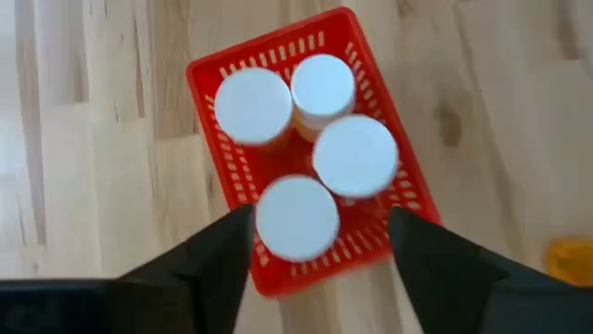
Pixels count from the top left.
In image terms, the vertical direction the red basket located at (328, 33) must move to reach the round white cap located at (355, 149) is down.
Decreasing the gripper's distance from the round white cap located at (355, 149) requires a lateral move to the right.
